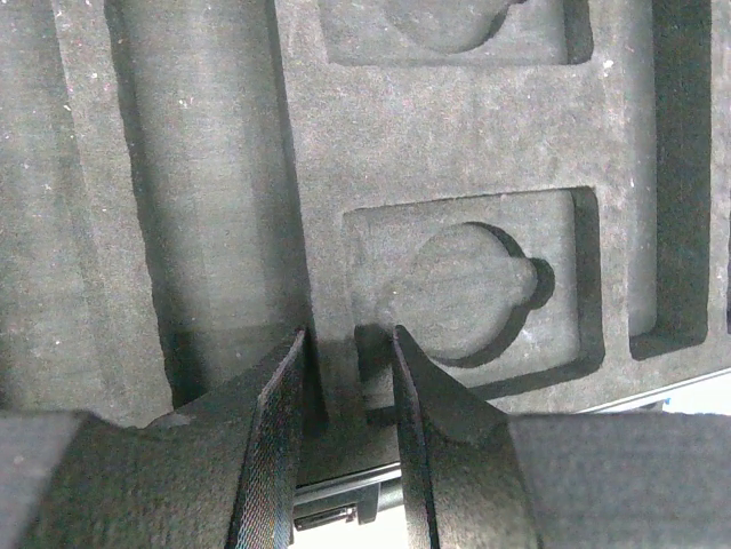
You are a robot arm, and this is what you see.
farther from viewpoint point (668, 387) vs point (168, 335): Point (668, 387).
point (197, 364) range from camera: 16.1 centimetres.
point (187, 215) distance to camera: 15.6 centimetres.
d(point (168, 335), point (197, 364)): 1.6 centimetres.
